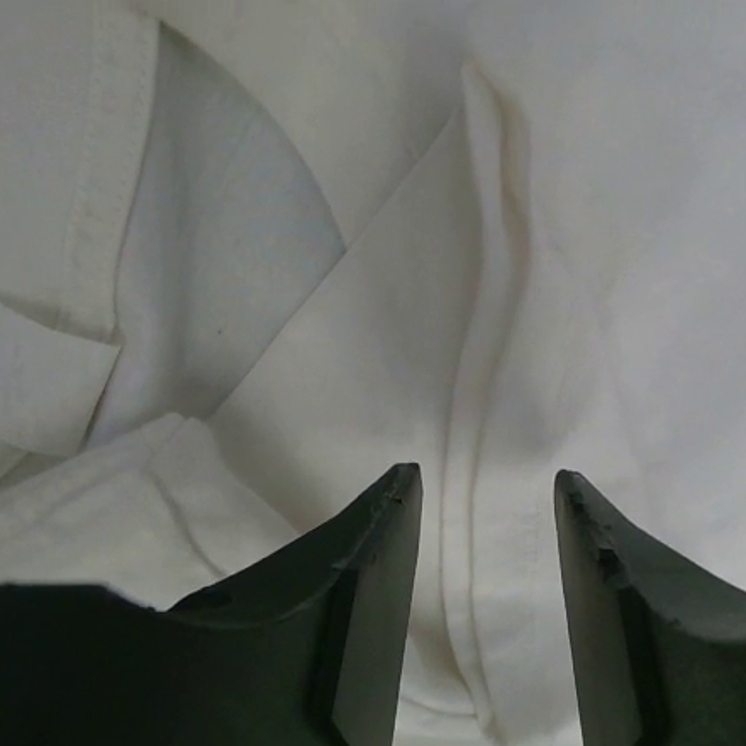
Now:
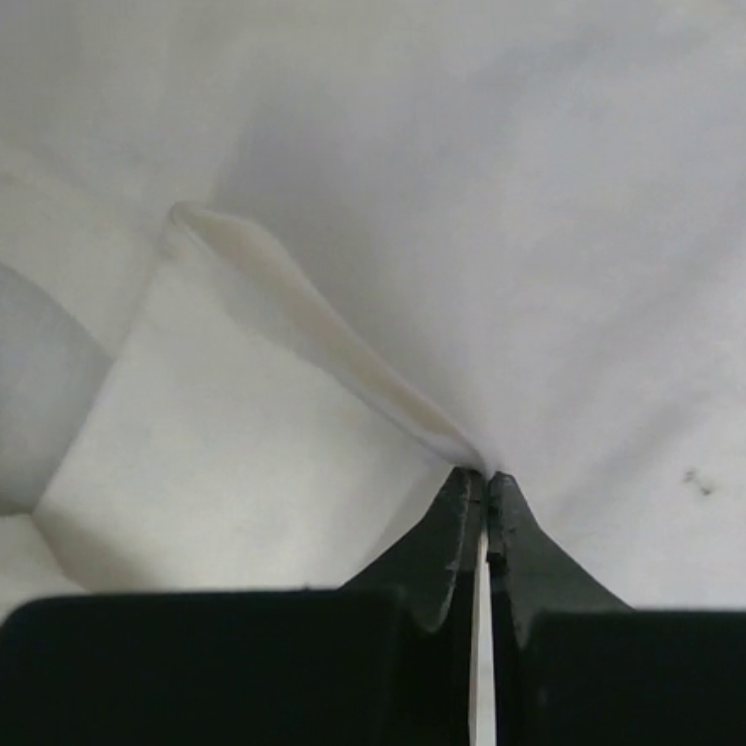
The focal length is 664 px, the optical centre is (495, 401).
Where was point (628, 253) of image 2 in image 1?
out of view
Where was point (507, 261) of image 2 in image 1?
out of view
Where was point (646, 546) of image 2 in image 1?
out of view
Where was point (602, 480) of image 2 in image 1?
out of view
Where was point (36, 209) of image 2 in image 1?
[310, 47]
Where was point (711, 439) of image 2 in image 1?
out of view
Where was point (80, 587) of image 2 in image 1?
[255, 505]
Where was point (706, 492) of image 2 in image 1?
out of view
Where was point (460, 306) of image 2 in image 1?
[731, 243]
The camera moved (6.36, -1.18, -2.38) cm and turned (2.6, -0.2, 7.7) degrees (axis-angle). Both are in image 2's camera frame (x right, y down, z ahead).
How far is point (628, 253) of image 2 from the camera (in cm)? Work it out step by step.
Same point in image 1: out of view, so can't triangulate
Depth by eye: about 19.6 cm
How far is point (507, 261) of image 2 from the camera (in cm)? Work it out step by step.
Same point in image 1: out of view, so can't triangulate
Depth by eye: about 18.8 cm
